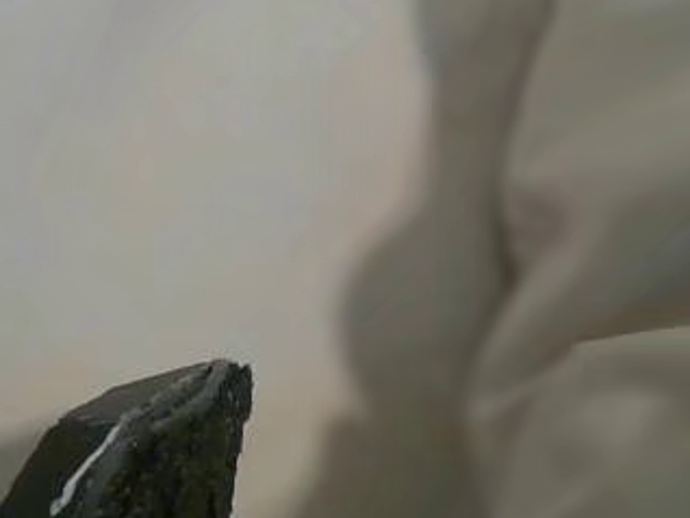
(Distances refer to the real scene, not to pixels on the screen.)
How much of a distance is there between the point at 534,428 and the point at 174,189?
75 mm

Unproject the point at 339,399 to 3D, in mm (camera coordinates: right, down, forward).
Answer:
(-1, 24, 153)

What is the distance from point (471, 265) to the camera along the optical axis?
0.183m

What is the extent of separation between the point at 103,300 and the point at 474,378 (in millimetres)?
69

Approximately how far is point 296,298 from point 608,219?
0.059 metres

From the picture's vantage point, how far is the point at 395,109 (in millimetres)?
198

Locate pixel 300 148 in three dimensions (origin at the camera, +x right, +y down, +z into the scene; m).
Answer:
(-0.008, -0.022, 0.177)

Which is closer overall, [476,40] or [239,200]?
[239,200]

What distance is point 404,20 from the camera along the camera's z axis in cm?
21.7

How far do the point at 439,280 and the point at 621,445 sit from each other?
82mm

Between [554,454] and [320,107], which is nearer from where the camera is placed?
[554,454]

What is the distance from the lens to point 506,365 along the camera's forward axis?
0.434 feet

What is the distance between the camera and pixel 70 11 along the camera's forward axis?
0.160 meters

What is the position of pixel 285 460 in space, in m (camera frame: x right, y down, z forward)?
(-0.009, 0.032, 0.142)

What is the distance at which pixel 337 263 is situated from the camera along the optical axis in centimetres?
16.7

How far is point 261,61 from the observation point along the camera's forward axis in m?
0.183

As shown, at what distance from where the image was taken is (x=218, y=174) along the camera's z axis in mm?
161

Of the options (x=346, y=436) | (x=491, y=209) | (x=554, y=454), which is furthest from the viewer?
(x=491, y=209)

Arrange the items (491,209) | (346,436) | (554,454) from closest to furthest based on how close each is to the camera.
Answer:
(554,454), (346,436), (491,209)

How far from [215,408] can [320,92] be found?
0.344ft

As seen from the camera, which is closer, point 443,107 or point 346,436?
point 346,436

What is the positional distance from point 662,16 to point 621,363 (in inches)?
2.97

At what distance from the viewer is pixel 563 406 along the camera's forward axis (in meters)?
0.108
